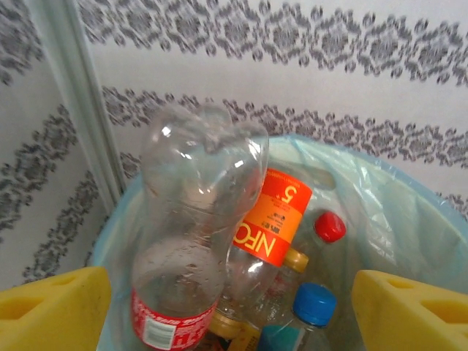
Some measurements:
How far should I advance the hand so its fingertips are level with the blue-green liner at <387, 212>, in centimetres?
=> 15.3 centimetres.
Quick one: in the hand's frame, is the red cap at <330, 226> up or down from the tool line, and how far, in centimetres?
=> Down by 10.4 centimetres.
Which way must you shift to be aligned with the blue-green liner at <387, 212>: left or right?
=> Right.
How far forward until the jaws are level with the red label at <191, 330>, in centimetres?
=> 5.1 centimetres.
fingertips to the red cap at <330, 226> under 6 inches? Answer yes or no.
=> No.
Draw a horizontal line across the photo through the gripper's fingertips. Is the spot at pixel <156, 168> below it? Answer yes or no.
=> No.
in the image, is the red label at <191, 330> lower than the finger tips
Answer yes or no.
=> Yes.
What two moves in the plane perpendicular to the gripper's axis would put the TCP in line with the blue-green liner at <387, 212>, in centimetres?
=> Right by 14.3 centimetres, down by 7.1 centimetres.
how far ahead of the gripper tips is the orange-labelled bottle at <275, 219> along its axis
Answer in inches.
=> 5.4 inches.
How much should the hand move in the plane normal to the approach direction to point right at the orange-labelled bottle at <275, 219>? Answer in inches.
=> Right by 1.5 inches, down by 2.7 inches.
